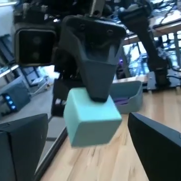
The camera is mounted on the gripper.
the cube @ (x=91, y=118) lateral displacement from the fingertips: Right 3 millimetres
measured depth of the cube @ (x=91, y=118): 110 millimetres
vertical fingertip jog to the cube @ (x=91, y=118) in wrist frame: Up 1 millimetre
